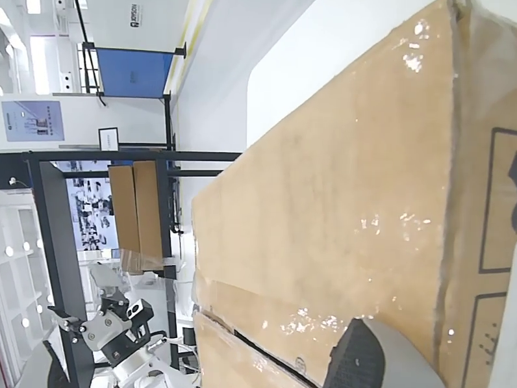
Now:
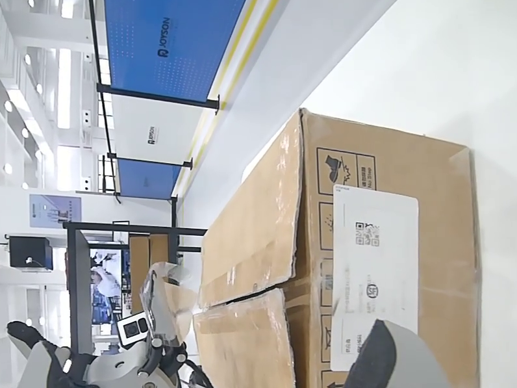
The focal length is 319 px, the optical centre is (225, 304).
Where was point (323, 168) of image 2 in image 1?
[502, 194]
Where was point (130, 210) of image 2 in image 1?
[118, 114]
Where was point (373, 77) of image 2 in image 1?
out of view
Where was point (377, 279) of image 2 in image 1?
out of view
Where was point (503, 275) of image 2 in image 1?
out of view
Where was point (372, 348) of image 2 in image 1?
on the gripper
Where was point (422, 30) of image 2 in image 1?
out of view
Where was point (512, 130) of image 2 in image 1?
out of view
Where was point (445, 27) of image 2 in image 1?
out of view
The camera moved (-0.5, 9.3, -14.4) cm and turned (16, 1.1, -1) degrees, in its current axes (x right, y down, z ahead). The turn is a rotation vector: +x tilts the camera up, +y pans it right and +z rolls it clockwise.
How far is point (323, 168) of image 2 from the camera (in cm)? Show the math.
Match in image 1: (502, 194)
Lens distortion: too large to triangulate
Depth by eye ≈ 22.3 cm
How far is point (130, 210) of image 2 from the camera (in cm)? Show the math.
Match in image 1: (118, 114)
Lens distortion: too large to triangulate
Depth by eye ≈ 363.0 cm
